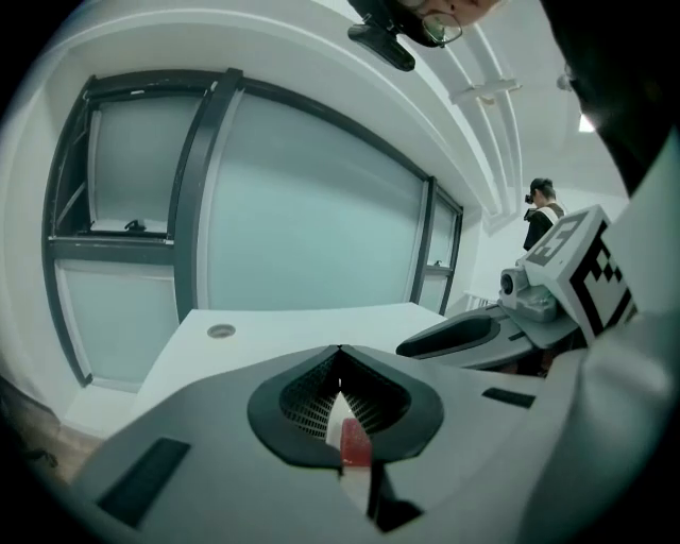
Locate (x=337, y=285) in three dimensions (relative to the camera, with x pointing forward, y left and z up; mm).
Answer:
(999, 13, -90)

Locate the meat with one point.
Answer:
(354, 445)

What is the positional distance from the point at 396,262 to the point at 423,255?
28.0 centimetres

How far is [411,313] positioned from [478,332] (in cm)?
53.1

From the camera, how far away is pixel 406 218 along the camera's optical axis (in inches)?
48.35

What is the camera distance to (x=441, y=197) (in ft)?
4.488

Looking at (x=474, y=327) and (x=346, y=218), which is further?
(x=346, y=218)

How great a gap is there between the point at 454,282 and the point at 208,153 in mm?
2498

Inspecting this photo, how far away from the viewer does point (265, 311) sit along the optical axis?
1.446 feet

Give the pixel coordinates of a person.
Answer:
(545, 207)

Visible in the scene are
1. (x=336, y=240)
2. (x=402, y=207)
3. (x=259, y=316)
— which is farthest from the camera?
(x=402, y=207)

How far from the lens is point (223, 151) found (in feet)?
1.744

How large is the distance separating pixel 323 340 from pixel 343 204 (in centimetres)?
78.7

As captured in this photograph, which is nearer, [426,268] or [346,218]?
[346,218]

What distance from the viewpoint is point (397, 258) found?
125.9 cm

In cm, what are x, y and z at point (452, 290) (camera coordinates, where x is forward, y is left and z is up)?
(182.6, -146.0, -25.5)

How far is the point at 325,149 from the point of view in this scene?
77.6 centimetres

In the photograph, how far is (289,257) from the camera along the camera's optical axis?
0.809 metres

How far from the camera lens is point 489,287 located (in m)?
2.083
